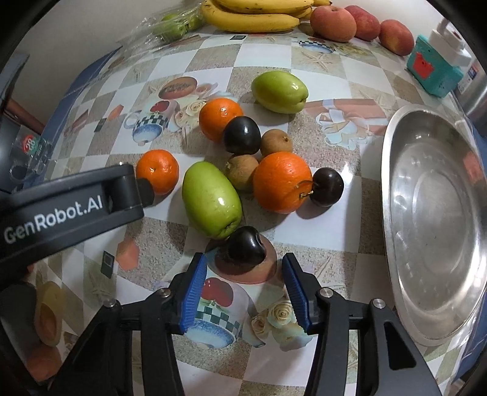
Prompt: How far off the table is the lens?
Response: 5.4 inches

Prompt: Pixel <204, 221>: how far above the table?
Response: 1.2 inches

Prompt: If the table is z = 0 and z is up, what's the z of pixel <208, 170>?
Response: 1.1 inches

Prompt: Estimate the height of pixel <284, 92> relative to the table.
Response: 1.2 inches

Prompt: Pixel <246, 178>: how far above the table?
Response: 0.8 inches

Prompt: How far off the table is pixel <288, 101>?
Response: 1.0 inches

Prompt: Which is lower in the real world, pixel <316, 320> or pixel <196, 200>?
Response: pixel <196, 200>

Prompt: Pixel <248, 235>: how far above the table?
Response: 0.7 inches

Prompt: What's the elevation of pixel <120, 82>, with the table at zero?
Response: 0.0 inches

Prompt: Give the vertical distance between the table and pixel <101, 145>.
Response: 0.0 inches

